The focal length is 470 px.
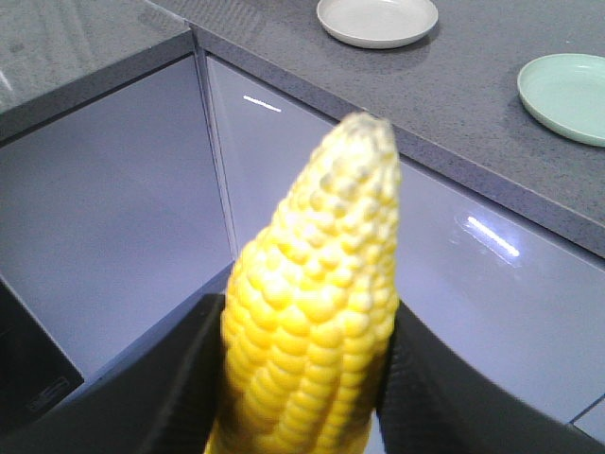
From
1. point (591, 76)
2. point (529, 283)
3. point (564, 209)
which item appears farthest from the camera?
point (591, 76)

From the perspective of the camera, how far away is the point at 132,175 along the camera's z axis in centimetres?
90.5

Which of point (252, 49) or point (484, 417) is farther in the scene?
point (252, 49)

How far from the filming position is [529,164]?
22.36 inches

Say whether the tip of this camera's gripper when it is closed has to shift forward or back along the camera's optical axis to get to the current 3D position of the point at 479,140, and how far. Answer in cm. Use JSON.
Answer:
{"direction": "forward", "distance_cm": 47.8}

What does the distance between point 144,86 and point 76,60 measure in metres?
0.112

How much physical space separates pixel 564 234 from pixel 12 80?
776 mm

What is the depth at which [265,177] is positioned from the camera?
970mm

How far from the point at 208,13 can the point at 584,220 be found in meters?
0.680

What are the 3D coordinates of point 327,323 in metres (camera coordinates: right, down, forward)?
(0.005, 0.022, 0.092)

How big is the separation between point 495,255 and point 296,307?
0.609m

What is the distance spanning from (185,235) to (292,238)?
3.598ft

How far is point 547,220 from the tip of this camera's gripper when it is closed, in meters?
0.511

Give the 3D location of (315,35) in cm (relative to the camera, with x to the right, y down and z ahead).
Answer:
(1.9, -29.2, 78.3)

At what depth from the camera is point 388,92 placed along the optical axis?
67.4 centimetres

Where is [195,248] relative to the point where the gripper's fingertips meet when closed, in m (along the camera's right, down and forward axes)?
(-0.281, 0.069, 1.089)

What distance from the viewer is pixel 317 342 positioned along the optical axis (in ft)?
0.301

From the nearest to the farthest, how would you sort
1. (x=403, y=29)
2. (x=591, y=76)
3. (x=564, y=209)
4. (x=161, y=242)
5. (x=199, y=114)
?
(x=564, y=209) → (x=591, y=76) → (x=403, y=29) → (x=199, y=114) → (x=161, y=242)

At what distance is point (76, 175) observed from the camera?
804mm

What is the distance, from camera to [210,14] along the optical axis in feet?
2.746

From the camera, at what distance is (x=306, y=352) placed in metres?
0.092

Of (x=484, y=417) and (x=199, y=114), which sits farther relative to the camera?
(x=199, y=114)

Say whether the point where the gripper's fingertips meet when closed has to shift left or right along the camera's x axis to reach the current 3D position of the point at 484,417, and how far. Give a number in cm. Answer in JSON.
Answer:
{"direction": "right", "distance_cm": 2.6}

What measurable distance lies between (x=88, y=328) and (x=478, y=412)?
1133 mm

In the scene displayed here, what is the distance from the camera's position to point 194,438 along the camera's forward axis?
3.32 inches

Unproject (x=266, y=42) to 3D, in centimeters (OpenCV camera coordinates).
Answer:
(-6.2, -27.7, 77.1)

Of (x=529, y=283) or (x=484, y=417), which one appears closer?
(x=484, y=417)
